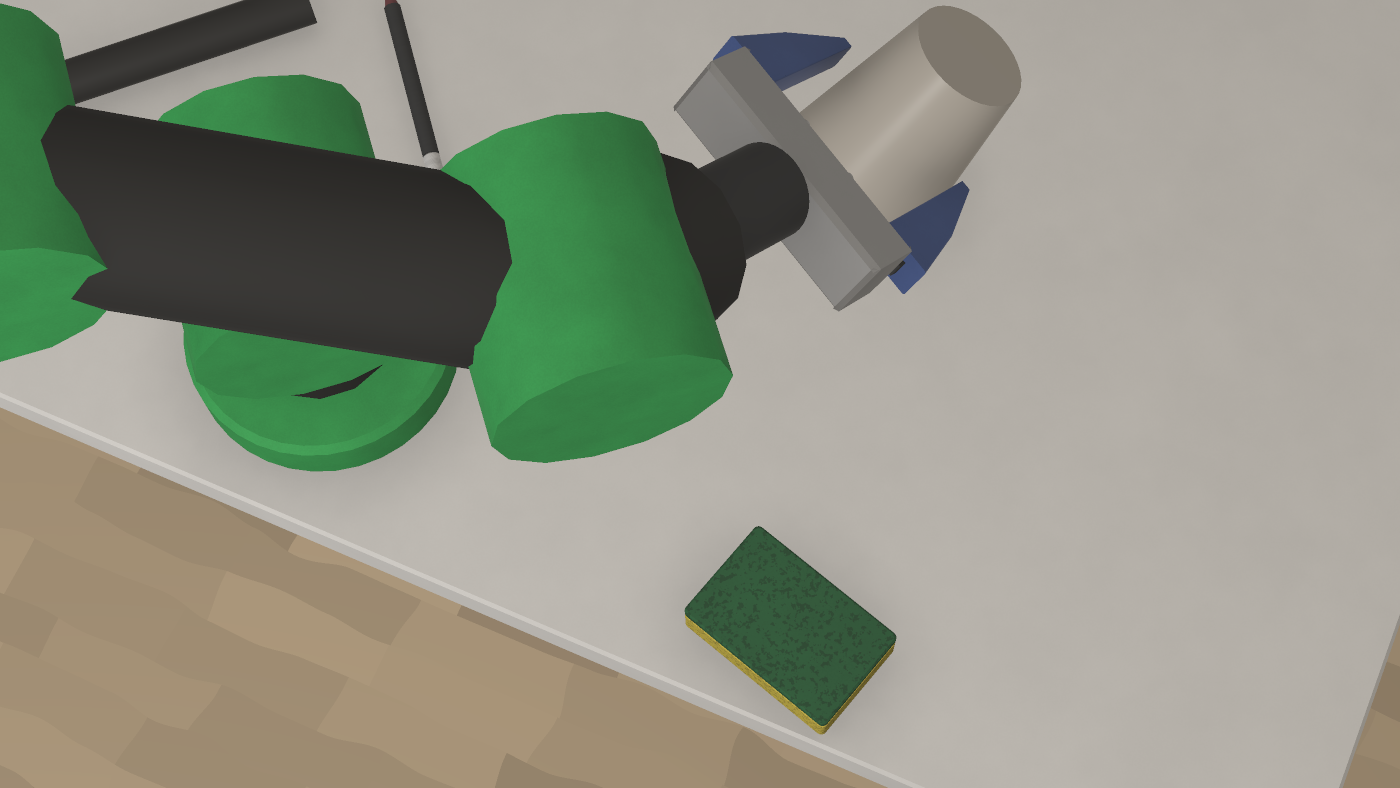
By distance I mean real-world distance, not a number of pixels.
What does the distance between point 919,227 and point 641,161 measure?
0.652 feet

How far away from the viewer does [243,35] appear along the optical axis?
1.337m

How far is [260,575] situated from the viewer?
2174 mm

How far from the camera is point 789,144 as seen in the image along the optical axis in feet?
3.809

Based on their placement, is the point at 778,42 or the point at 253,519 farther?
the point at 253,519

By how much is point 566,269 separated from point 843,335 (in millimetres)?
314

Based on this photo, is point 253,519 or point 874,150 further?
point 253,519

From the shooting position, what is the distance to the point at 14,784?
2.113 m

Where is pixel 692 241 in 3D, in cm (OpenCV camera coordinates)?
(-0.3, -6.7, 106.1)

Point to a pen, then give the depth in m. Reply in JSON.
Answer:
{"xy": [412, 85], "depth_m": 1.337}

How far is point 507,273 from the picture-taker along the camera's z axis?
1017 mm

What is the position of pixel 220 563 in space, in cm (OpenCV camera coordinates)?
(-43.4, 15.3, 217.8)

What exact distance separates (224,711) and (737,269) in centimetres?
118.4

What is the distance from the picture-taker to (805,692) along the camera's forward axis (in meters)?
1.199

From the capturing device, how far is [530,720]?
2.126m

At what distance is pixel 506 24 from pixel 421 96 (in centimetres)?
6.7

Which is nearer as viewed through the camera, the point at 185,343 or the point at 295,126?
the point at 295,126

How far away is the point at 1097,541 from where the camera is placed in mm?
1252
